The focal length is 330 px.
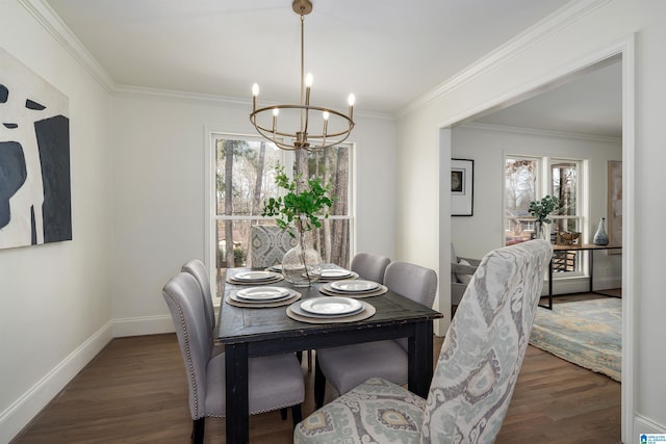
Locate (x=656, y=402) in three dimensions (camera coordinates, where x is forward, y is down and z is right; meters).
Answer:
(1.65, 0.90, 1.61)

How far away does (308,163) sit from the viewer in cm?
396

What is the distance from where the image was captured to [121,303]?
3314mm

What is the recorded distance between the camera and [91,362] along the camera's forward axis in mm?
2758

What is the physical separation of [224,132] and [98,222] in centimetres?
147

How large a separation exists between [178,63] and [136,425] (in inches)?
104

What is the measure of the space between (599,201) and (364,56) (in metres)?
4.81

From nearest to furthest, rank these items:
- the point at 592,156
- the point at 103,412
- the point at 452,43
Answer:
the point at 103,412
the point at 452,43
the point at 592,156

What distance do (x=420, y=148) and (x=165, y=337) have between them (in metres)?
3.31

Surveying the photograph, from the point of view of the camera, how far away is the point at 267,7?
2.02m

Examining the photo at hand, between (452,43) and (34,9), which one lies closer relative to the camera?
(34,9)

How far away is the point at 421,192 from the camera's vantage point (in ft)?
11.9

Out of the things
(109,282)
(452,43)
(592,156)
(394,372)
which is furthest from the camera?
(592,156)

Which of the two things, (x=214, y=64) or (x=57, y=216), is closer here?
(x=57, y=216)

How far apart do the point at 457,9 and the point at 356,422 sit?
231cm

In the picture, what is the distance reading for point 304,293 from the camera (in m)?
1.93

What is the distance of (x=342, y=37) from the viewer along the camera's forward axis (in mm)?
2355

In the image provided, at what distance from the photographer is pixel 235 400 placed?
50.9 inches

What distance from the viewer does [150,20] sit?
2156 millimetres

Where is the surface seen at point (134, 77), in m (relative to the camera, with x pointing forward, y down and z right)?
(3.04, -1.33, -1.82)

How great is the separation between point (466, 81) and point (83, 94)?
3216 millimetres

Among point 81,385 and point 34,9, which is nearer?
point 34,9

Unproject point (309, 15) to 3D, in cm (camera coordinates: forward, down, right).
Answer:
(209, -131, -15)
